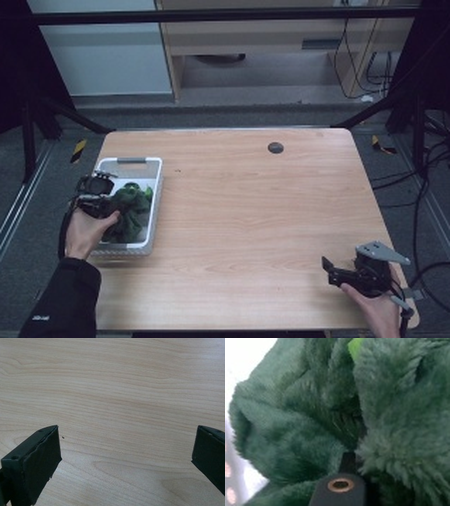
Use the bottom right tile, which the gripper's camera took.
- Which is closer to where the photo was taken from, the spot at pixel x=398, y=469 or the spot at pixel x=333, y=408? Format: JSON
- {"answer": "spot at pixel x=398, y=469"}
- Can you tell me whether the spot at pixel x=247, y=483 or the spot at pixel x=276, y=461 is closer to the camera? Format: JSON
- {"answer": "spot at pixel x=276, y=461"}
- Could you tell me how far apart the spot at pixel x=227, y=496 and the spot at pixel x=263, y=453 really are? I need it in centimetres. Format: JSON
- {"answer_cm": 5.3}
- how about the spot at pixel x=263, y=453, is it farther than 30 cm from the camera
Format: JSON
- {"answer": false}
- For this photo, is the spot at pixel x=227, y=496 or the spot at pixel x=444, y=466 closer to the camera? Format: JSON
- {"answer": "spot at pixel x=444, y=466"}
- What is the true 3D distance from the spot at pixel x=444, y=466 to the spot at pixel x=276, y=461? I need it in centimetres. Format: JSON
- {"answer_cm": 7.8}
